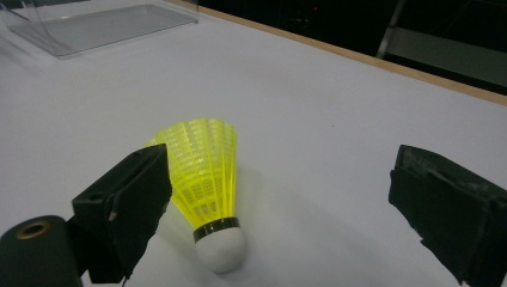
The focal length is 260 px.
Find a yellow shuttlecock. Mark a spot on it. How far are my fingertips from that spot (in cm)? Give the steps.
Where the fingertips would meet: at (273, 158), depth ~ 11.2 cm
Yellow shuttlecock: at (200, 140), depth ~ 15.1 cm
Ahead = object depth - fingertip depth = 15.1 - 11.2 = 3.9 cm
Right of the fingertips ~ -3.9 cm
Down from the fingertips ~ -0.8 cm
Straight-line distance = sqrt(ahead**2 + right**2 + down**2) = sqrt(3.9**2 + (-3.9)**2 + (-0.8)**2) = 5.6 cm
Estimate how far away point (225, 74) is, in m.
0.33
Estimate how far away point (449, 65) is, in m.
1.13
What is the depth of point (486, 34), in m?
1.16
